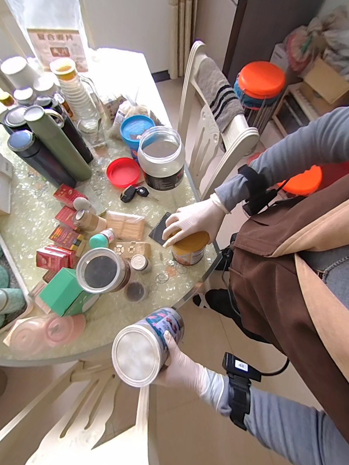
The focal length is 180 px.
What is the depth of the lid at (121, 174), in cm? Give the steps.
Edges: (106, 173), (140, 173)
True size ≈ 12.6 cm
Size in the image = 140 − 106 = 34 px
Distance = focal length × true size / size in the image = 180 × 12.6 / 34 = 66.7 cm
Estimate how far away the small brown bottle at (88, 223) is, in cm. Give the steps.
Edges: (75, 213), (105, 228)
True size ≈ 10.5 cm
Size in the image = √((105 − 75)² + (228 − 213)²) = 34 px
Distance = focal length × true size / size in the image = 180 × 10.5 / 34 = 55.6 cm
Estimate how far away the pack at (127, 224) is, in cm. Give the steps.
Edges: (104, 218), (144, 224)
True size ≈ 13.4 cm
Size in the image = √((144 − 104)² + (224 − 218)²) = 40 px
Distance = focal length × true size / size in the image = 180 × 13.4 / 40 = 60.3 cm
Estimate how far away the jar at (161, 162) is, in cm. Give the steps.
Edges: (162, 126), (162, 191)
True size ≈ 20.5 cm
Size in the image = 191 − 126 = 65 px
Distance = focal length × true size / size in the image = 180 × 20.5 / 65 = 56.8 cm
